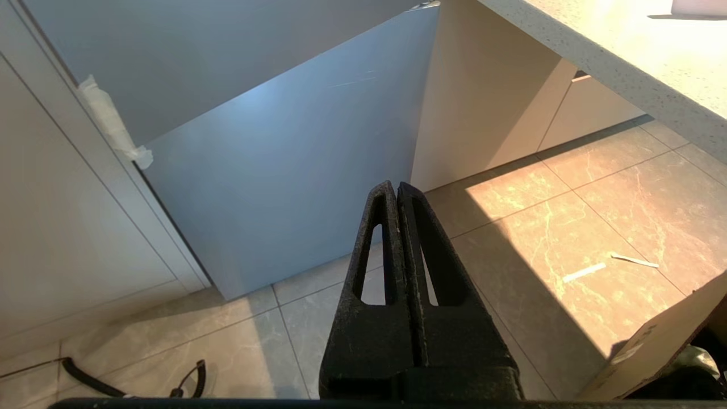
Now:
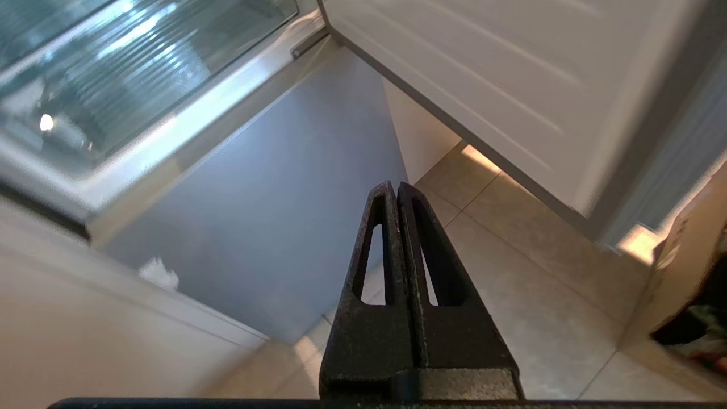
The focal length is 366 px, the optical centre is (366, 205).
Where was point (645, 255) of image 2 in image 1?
[604, 347]
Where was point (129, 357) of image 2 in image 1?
[62, 234]
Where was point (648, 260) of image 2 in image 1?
[606, 353]
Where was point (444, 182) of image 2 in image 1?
[439, 209]
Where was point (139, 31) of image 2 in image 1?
out of view
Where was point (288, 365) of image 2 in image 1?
[216, 319]
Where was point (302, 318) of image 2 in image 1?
[251, 277]
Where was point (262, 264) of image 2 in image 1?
[239, 196]
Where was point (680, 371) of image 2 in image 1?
out of view
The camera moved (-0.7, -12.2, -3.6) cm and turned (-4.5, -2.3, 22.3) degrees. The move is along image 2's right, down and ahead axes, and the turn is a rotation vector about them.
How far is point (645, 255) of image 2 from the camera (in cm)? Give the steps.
Match in image 1: (604, 347)
Lens distortion: small
Without the rotation = (604, 347) rotated by (4.5, 2.3, -22.3) degrees = (652, 215)
Parallax in y = 215 − 255 = -40 px
Pixels from centre = 215 − 205 = 10 px
Depth = (focal length × move down − pixels from centre × move ahead) ÷ parallax = (366 × (-12.2) − 10 × (-3.6)) ÷ (-40) = (-4465.2 − (-36)) ÷ (-40) = -4429.2 ÷ (-40) = 110.7 cm
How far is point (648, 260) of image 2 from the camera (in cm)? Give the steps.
Match in image 1: (606, 353)
Lens distortion: small
Without the rotation = (606, 353) rotated by (4.5, 2.3, -22.3) degrees = (656, 220)
Parallax in y = 220 − 260 = -40 px
Pixels from centre = 220 − 205 = 15 px
Depth = (focal length × move down − pixels from centre × move ahead) ÷ parallax = (366 × (-12.2) − 15 × (-3.6)) ÷ (-40) = (-4465.2 − (-54)) ÷ (-40) = -4411.2 ÷ (-40) = 110.3 cm
